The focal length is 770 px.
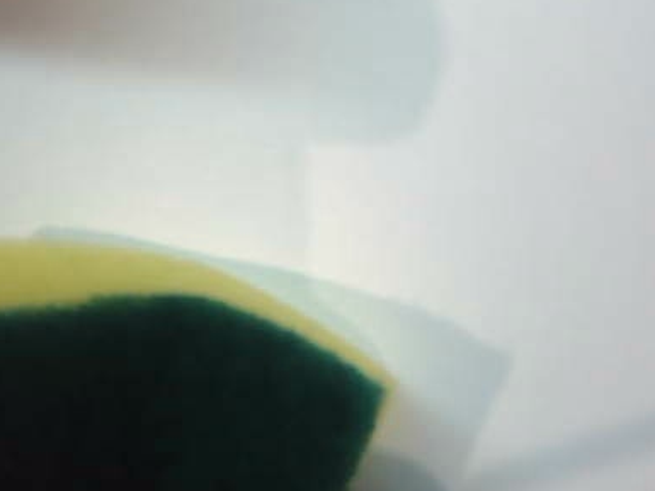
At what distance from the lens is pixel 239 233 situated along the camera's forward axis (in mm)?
103

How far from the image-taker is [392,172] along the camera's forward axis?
96 millimetres

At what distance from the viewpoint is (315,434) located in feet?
0.30

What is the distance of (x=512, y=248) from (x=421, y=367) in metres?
0.02

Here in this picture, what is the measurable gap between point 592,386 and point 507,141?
0.03 m

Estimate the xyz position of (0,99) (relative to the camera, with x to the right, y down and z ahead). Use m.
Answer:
(-0.048, -0.022, 0.112)

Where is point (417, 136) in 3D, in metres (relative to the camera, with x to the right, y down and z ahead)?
(0.011, -0.013, 0.095)

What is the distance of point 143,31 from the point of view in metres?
0.10

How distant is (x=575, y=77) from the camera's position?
0.09 meters

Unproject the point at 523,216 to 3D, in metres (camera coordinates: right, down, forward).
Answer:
(0.023, -0.003, 0.091)

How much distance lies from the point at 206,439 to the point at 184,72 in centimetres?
4.8

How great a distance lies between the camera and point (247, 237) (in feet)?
0.34

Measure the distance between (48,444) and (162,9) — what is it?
5.8 cm

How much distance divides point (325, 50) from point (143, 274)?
0.04 m

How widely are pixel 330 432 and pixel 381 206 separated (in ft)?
0.09

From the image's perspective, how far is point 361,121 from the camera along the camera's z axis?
9.7 centimetres

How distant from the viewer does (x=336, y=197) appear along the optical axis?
0.10 metres

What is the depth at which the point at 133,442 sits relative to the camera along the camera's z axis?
0.09 metres
